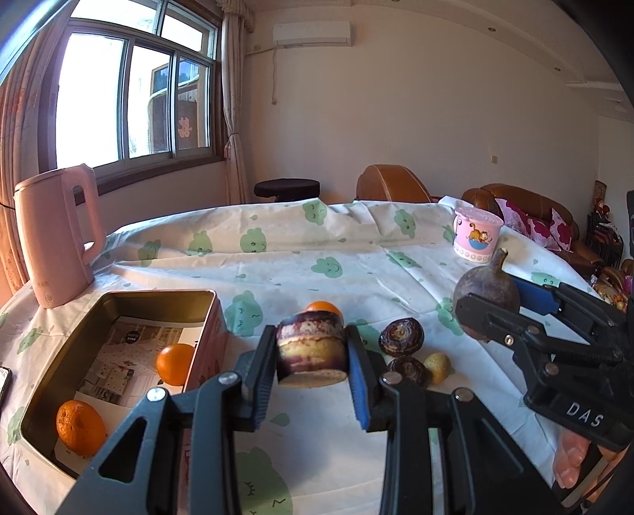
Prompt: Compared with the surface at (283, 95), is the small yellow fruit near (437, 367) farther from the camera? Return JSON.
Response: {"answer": false}

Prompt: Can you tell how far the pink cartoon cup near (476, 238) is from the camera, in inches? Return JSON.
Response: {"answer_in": 14}

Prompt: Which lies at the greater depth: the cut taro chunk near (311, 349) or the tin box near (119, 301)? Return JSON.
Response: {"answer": "tin box"}

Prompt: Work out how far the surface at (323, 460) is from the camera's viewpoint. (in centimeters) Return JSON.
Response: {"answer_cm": 12}

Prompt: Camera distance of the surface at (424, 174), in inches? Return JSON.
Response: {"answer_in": 86}

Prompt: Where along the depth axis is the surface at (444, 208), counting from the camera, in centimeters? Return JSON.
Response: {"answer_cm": 48}

